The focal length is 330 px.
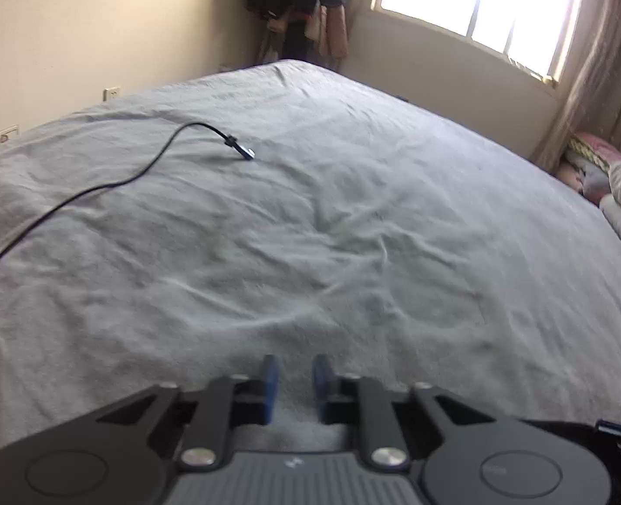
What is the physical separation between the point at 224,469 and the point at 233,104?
25.44 inches

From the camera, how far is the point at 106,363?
146 millimetres

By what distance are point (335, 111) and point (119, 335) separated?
2.199 feet

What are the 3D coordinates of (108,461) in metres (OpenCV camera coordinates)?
(-0.043, 0.043, 0.048)

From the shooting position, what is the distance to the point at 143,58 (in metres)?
1.142

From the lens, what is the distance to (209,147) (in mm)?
389

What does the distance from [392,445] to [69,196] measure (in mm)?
327

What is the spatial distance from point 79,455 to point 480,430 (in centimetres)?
9.6

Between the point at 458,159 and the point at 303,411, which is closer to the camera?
the point at 303,411

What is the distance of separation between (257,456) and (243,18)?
2.207m

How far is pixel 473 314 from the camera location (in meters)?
0.249

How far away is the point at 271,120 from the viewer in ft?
1.764

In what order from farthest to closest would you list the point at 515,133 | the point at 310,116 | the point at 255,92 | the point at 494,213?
the point at 515,133, the point at 255,92, the point at 310,116, the point at 494,213

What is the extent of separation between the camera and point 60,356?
13.8 centimetres

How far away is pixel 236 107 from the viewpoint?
0.576 metres

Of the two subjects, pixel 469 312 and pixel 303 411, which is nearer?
pixel 303 411

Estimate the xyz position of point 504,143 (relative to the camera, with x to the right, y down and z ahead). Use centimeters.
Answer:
(135.4, -78.9, 188.6)

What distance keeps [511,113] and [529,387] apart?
2.254 m

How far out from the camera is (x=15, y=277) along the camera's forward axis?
0.540 feet

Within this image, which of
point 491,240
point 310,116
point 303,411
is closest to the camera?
point 303,411

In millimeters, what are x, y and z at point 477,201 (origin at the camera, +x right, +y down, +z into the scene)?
(271, -88, 474)

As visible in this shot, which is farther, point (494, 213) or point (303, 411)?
point (494, 213)

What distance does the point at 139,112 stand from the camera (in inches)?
17.55
